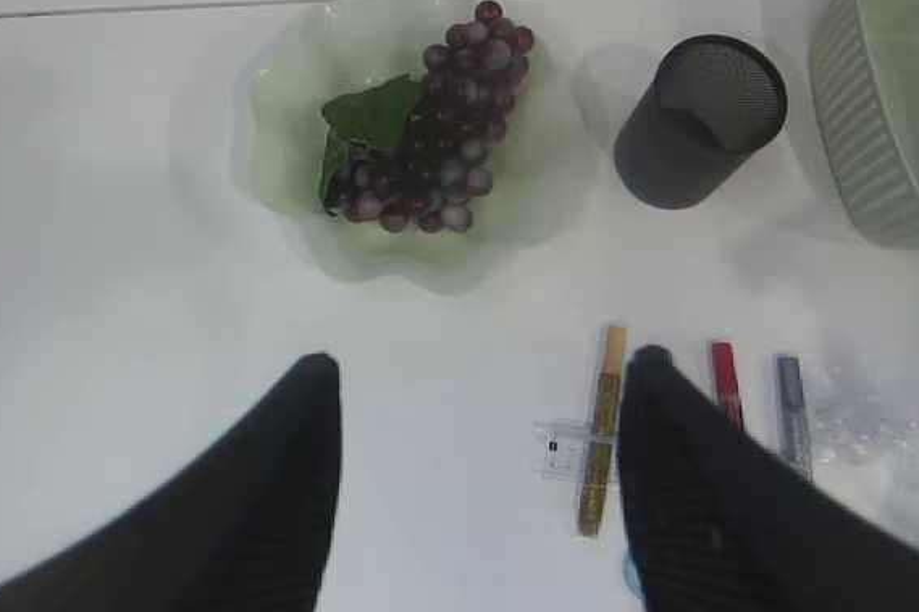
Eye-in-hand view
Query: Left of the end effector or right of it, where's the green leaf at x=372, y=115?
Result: I'd say left.
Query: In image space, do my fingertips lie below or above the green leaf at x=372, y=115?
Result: The fingertips appear below the green leaf at x=372, y=115 in the picture.
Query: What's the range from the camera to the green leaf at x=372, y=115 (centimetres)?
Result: 51 cm.
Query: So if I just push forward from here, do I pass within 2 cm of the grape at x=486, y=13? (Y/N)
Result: Y.
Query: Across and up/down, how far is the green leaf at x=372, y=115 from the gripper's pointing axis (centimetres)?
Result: It's 7 cm to the left and 6 cm down.
